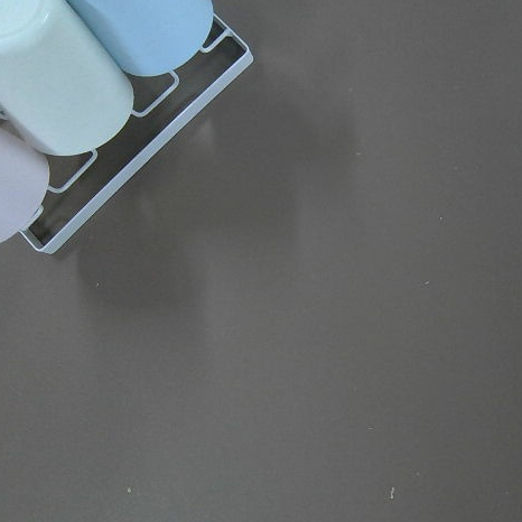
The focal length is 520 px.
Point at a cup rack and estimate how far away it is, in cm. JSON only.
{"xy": [98, 174], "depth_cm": 41.9}
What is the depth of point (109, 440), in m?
0.385
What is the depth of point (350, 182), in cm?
39.4
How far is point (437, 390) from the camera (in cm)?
36.4
